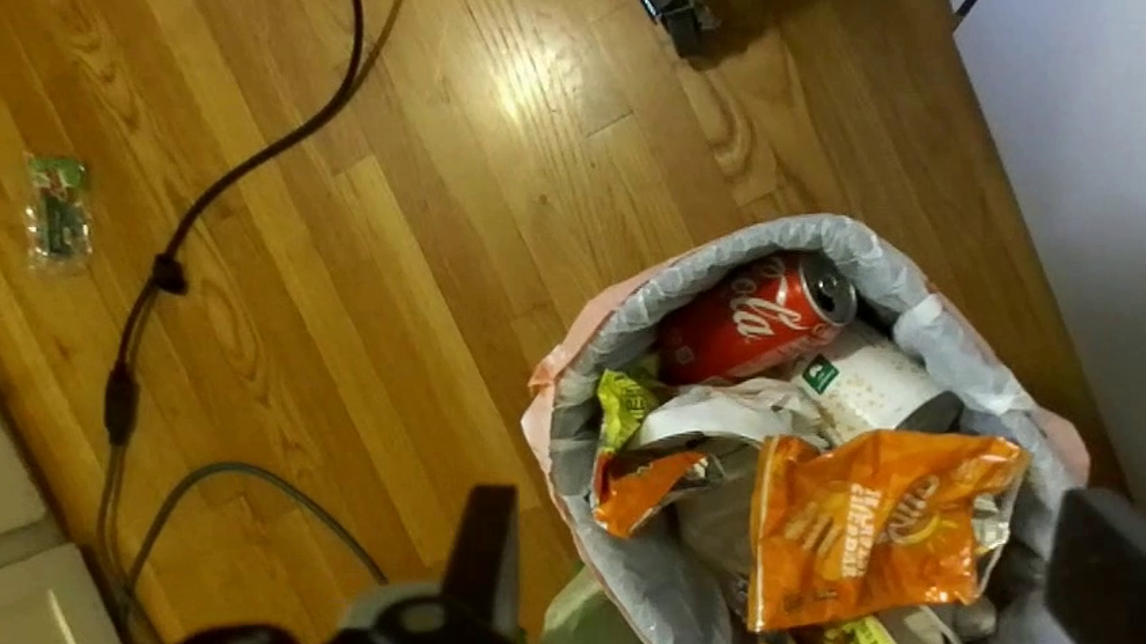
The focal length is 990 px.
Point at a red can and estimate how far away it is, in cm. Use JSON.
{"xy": [780, 306], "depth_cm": 59.6}
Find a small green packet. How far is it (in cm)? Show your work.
Location: (58, 221)
Edges: (57, 157), (57, 269)
Apparent size = 269 - 157 = 112 px
True size ≈ 13.6 cm
Distance = focal length · true size / apparent size = 990 · 13.6 / 112 = 120.2 cm
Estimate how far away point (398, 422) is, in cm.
117.4
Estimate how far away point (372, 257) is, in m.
1.148
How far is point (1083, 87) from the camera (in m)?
0.693
